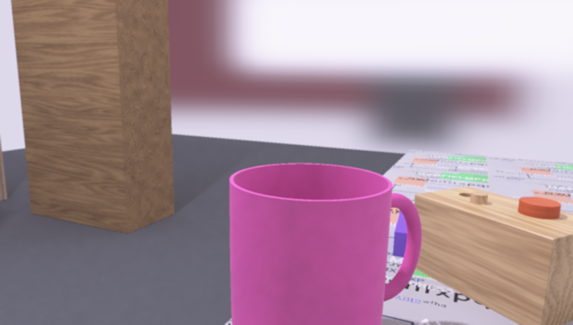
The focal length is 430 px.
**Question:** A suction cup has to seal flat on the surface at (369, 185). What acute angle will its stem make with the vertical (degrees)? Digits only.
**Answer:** 90

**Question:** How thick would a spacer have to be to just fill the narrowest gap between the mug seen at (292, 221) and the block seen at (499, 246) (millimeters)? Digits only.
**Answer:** 64

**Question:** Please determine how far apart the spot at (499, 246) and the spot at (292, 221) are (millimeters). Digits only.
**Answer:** 189

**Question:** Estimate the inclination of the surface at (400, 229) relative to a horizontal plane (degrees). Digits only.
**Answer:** 1

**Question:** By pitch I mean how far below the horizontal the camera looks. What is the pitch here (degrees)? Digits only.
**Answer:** 11

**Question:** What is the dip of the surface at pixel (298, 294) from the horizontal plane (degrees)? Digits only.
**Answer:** 89

